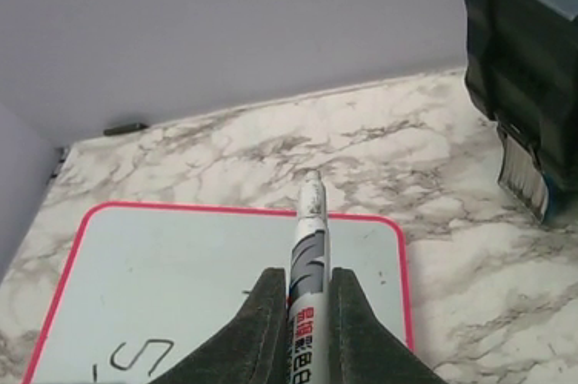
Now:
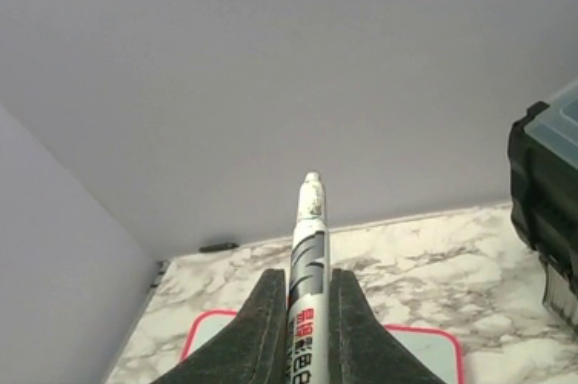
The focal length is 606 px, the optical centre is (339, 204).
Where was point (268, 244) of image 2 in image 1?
[182, 124]
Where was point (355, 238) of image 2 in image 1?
[283, 113]
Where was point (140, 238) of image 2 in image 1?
[32, 121]
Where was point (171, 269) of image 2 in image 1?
[72, 156]
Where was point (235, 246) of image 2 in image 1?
[145, 127]
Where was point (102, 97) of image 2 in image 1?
out of view
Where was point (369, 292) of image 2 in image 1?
[299, 175]
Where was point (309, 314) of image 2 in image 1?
moved
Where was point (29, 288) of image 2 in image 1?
out of view
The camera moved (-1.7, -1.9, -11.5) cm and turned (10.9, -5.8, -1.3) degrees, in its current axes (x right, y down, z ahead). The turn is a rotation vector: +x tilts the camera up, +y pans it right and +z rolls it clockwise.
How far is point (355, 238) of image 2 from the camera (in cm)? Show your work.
Same point in image 1: (283, 113)
Lens distortion: small
With the camera's turn undone = (283, 113) rotated by (-10.9, 5.8, 1.3) degrees = (346, 229)
Disparity in x = 346 − 355 = -9 px, too small to triangulate
Depth by eye ≈ 90.9 cm
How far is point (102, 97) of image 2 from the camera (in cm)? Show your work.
Same point in image 1: out of view, so can't triangulate
Depth by eye ≈ 87.4 cm
